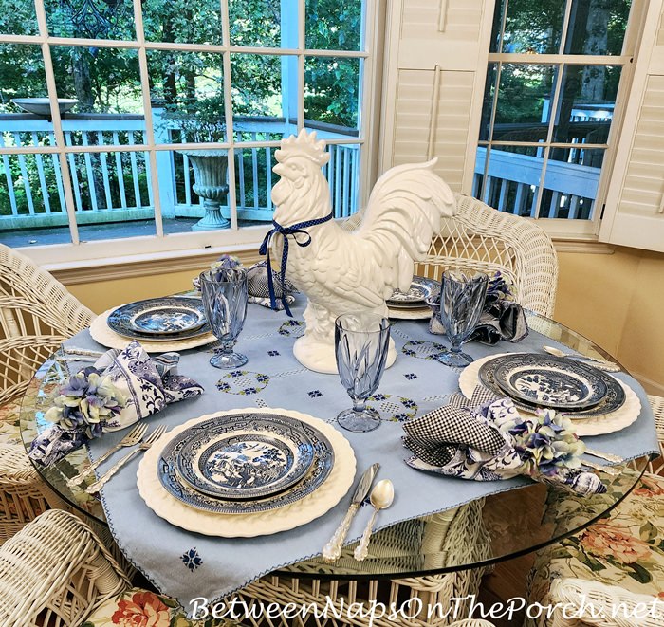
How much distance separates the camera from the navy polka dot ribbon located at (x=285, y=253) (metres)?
About 1.48 m.
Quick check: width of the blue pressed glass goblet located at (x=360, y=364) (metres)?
About 0.08 m.
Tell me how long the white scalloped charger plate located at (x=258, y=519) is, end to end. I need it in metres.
About 0.29 m.
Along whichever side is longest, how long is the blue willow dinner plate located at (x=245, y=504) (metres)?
About 0.25 m.
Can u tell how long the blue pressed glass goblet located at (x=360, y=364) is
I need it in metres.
About 0.19 m.
